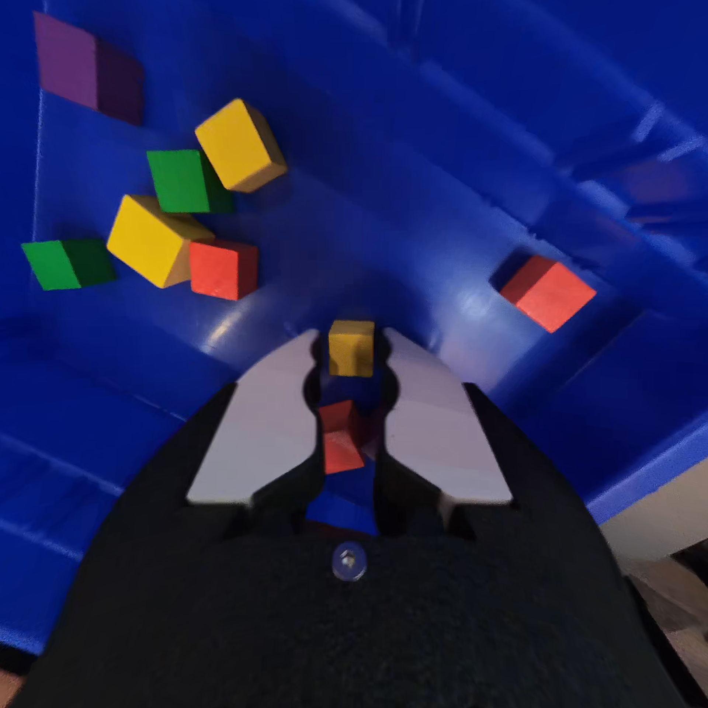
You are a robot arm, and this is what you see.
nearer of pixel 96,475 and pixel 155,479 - pixel 155,479
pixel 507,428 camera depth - 8 centimeters
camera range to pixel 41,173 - 13 centimeters
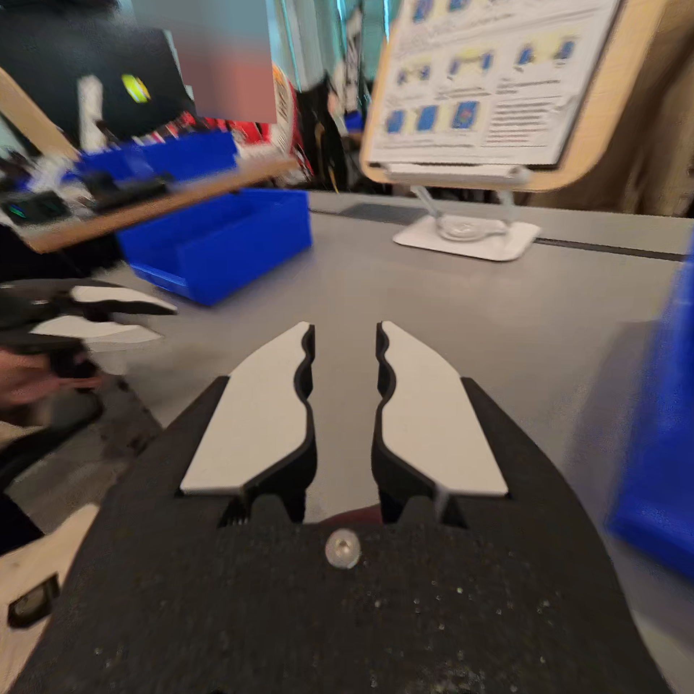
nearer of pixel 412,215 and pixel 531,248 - pixel 531,248
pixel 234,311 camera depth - 46 centimeters
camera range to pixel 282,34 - 482 centimeters
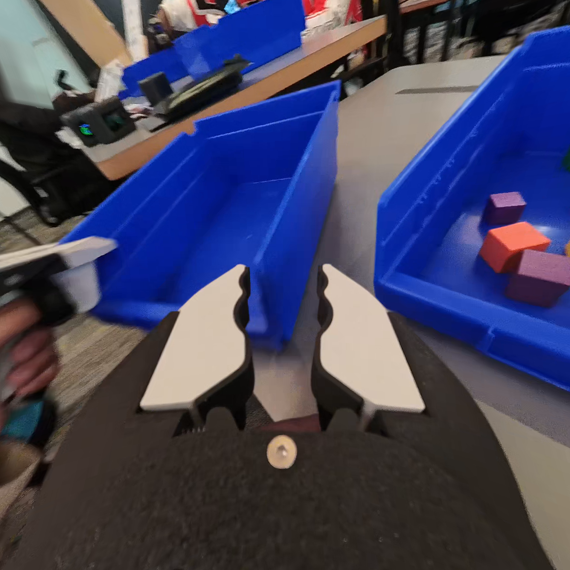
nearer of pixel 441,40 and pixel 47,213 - pixel 47,213
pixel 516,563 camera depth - 4 centimeters
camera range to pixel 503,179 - 26 centimeters
